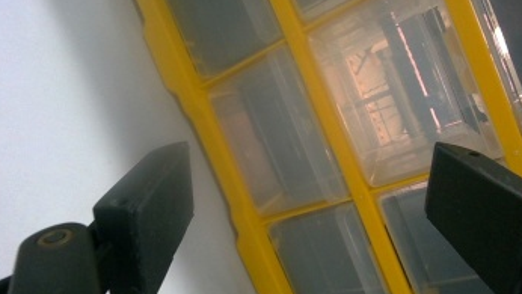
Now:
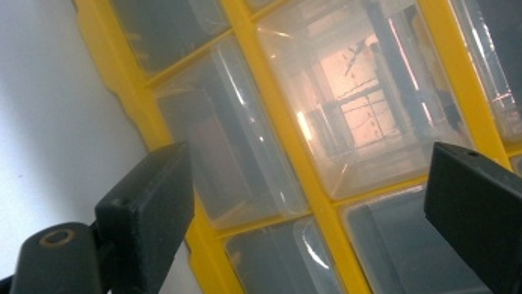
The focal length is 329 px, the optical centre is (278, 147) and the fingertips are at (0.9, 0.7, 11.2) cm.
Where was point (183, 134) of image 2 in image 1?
[234, 130]
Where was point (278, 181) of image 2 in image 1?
[323, 170]
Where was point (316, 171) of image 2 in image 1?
[356, 161]
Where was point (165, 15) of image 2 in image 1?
[223, 26]
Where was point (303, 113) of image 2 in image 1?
[343, 110]
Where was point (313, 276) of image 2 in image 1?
[352, 258]
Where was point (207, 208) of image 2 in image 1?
[253, 196]
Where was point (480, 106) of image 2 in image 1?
[501, 106]
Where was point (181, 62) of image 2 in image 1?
[238, 66]
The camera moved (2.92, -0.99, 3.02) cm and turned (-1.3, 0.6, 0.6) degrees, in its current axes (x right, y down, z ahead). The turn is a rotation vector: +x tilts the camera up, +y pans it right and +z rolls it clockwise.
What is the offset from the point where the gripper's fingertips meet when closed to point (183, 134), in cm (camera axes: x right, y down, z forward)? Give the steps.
Match in image 1: (234, 130)
Lens distortion: small
With the camera's turn undone = (234, 130) rotated by (1.3, -0.6, -0.6) degrees = (230, 123)
Parallax in x = 230 − 183 = 47 px
Pixels from centre = 230 − 278 = -48 px
Depth = (focal length × move right − pixels from centre × move ahead) ÷ parallax = (329 × 2.92 − (-48) × 3.02) ÷ 47 = (960.68 − (-144.96)) ÷ 47 = 1105.64 ÷ 47 = 23.5 cm
Right of the camera = (x − centre x) × depth ÷ focal length = (183 − 278) × 23.5 ÷ 329 = -6.8 cm
Down from the camera = (y − centre y) × depth ÷ focal length = (134 − 147) × 23.5 ÷ 329 = -0.9 cm
Offset = (right, down, depth) − fingertips = (-6.8, -0.9, 23.5) − (0.9, 0.7, 11.2) = (-7.7, -1.6, 12.3) cm
Between the fingers? no
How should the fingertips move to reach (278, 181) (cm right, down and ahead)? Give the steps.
Match in image 1: (323, 170)
Lens distortion: small
With the camera's turn undone = (323, 170) rotated by (1.3, -0.6, -0.6) degrees = (320, 162)
Parallax in x = 320 − 278 = 42 px
Pixels from centre = 320 − 278 = 42 px
Depth = (focal length × move right − pixels from centre × move ahead) ÷ parallax = (329 × 2.92 − 42 × 3.02) ÷ 42 = (960.68 − 126.84) ÷ 42 = 833.84 ÷ 42 = 19.9 cm
Right of the camera = (x − centre x) × depth ÷ focal length = (278 − 278) × 19.9 ÷ 329 = 0.0 cm
Down from the camera = (y − centre y) × depth ÷ focal length = (181 − 147) × 19.9 ÷ 329 = 2.1 cm
Offset = (right, down, depth) − fingertips = (0.0, 2.1, 19.9) − (0.9, 0.7, 11.2) = (-0.9, 1.4, 8.7) cm
Between the fingers? no
